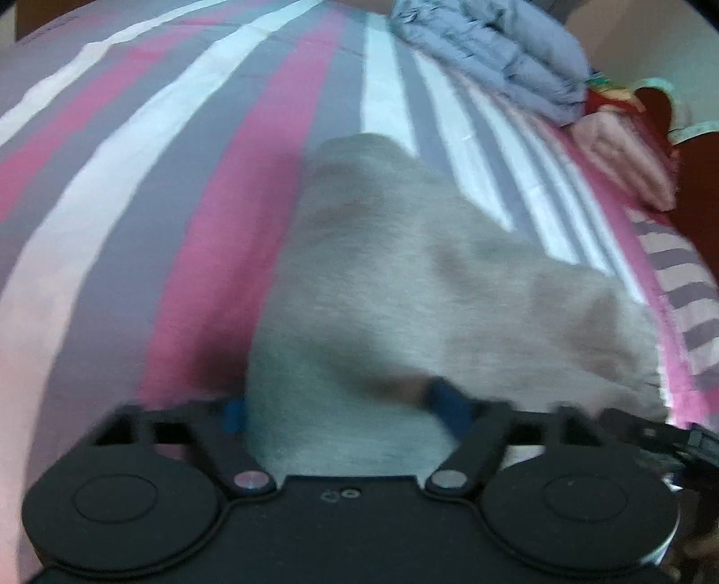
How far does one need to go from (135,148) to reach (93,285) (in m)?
0.117

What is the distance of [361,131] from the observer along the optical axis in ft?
0.918

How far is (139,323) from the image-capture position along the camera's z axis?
129mm

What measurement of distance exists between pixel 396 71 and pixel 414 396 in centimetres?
50.0

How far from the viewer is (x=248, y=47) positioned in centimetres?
32.3

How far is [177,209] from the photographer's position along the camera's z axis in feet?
0.541

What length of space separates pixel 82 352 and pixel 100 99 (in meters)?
0.257

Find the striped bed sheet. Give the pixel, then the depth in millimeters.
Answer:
[157, 179], 170 millimeters

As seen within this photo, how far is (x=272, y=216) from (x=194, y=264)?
0.058 meters

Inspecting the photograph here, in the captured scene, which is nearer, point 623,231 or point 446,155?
point 446,155

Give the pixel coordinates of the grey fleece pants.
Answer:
[404, 279]

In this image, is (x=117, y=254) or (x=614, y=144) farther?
(x=614, y=144)

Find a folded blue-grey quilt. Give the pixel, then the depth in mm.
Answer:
[494,49], 554 mm

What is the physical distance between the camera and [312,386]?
11.8cm

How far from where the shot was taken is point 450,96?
43.9 cm

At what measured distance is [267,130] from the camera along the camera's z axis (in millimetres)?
234

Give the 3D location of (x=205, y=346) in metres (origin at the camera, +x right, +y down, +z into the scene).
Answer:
(-0.065, 0.019, 0.138)

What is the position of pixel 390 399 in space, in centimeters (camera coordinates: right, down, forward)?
(1.5, 3.6, 12.3)

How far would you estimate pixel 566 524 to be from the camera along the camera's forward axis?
0.040 meters

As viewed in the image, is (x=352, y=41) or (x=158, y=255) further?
(x=352, y=41)
